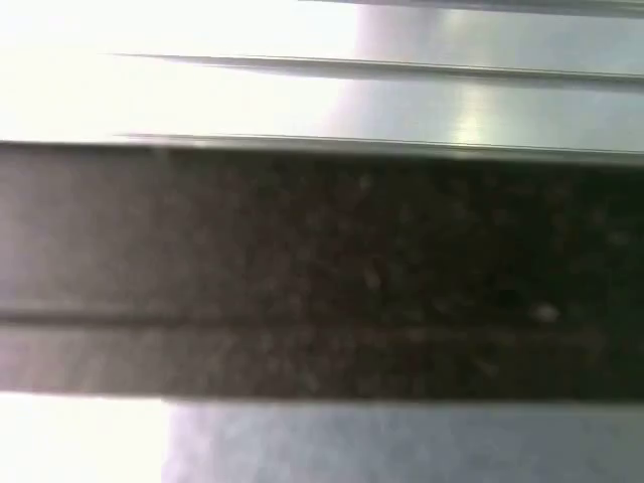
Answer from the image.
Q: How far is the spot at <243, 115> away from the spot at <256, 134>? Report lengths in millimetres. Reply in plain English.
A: Best guess: 12 mm.
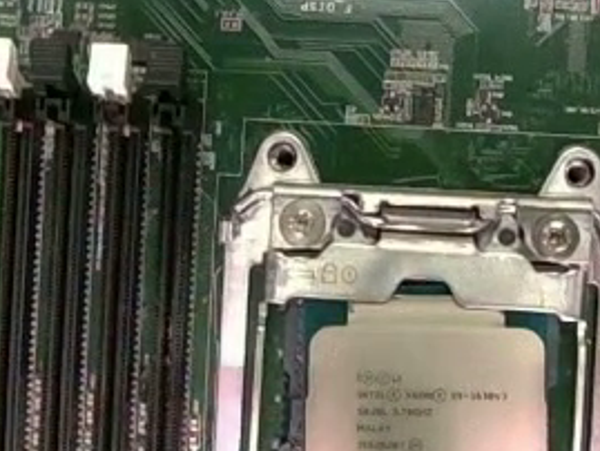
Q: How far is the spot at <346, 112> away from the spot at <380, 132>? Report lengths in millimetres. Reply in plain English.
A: Best guess: 7 mm.
